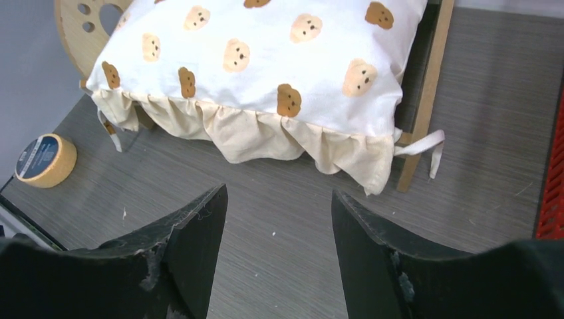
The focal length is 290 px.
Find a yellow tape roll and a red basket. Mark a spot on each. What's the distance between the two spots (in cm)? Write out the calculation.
Yellow tape roll: pixel (48, 157), depth: about 55.6 cm
Red basket: pixel (551, 214), depth: about 31.2 cm
Difference across the image: about 75.6 cm
Depth difference = 55.6 - 31.2 = 24.4 cm
Straight-line distance = sqrt(difference across the image^2 + depth difference^2) = sqrt(75.6^2 + 24.4^2) = 79.4 cm
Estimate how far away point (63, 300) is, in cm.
4.4
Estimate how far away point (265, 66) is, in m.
0.319
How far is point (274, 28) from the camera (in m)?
0.316
